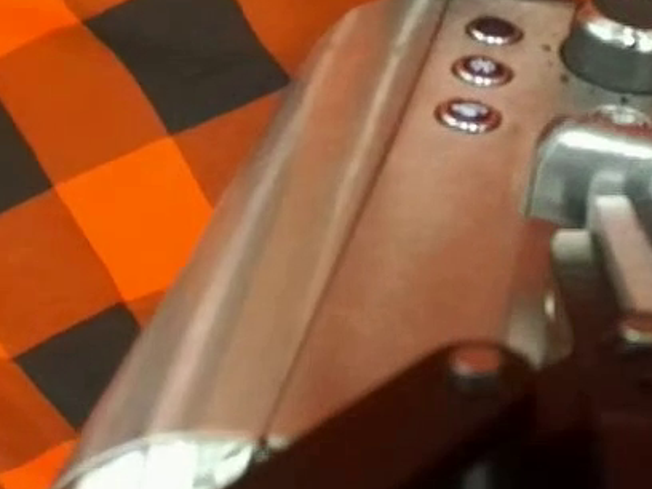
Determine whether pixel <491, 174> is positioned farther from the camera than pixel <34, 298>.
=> No.
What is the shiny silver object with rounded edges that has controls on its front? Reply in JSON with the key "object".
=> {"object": "toaster"}
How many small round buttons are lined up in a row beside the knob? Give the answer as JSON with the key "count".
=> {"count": 3}
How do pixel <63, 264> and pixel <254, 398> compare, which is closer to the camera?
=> pixel <254, 398>
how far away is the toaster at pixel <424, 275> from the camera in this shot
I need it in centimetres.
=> 19.6
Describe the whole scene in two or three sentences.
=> A shiny metal appliance with a control panel lies on or against a checked cloth in orange and black. Its panel has buttons, a dark knob and a lever. Dark parts of what looks like a gripper reach in from the lower right.
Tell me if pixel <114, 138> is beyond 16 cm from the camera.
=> Yes.
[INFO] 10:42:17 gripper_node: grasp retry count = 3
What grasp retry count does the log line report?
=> 3 retries
